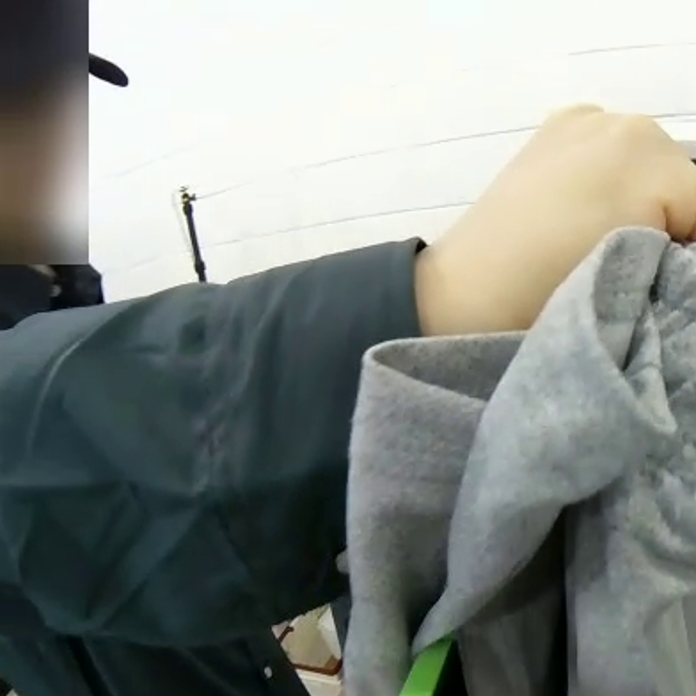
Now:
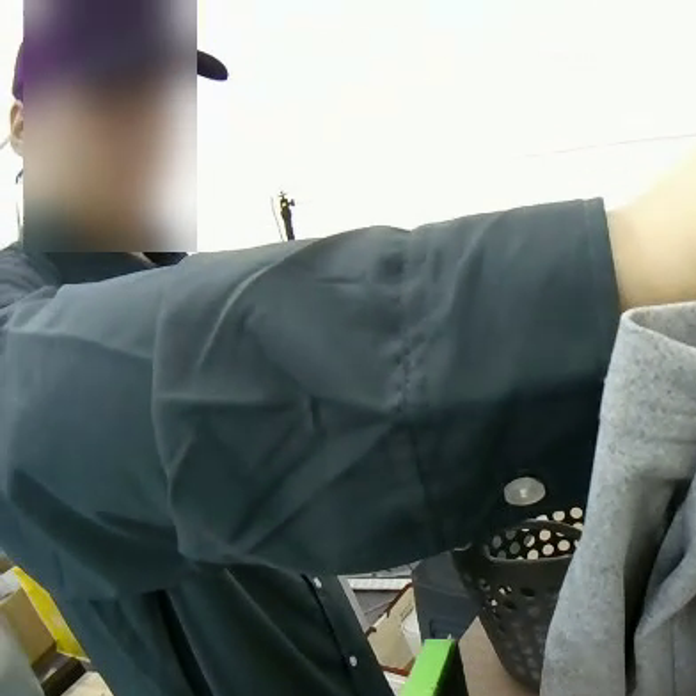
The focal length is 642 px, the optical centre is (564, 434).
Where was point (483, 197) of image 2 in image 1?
[386, 186]
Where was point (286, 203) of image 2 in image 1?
[188, 198]
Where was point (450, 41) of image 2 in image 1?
[354, 28]
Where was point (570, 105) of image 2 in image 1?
[474, 91]
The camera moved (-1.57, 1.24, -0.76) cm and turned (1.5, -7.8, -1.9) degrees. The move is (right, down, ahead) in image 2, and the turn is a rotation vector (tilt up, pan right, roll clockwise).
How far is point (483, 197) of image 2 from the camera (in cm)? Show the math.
In image 1: (386, 186)
Lens distortion: too large to triangulate
Depth by eye ≈ 182.9 cm
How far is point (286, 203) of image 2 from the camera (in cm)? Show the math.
In image 1: (188, 198)
Lens distortion: too large to triangulate
Depth by eye ≈ 161.2 cm
